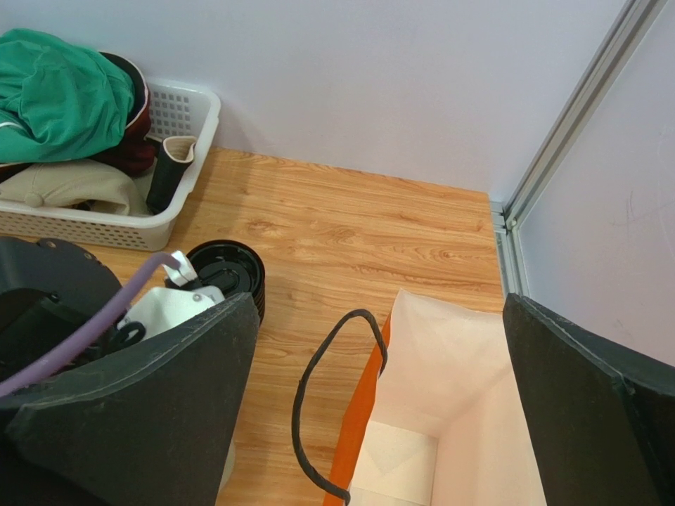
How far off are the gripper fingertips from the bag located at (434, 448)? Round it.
42 centimeters

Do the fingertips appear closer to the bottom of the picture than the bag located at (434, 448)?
no

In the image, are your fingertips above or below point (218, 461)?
above

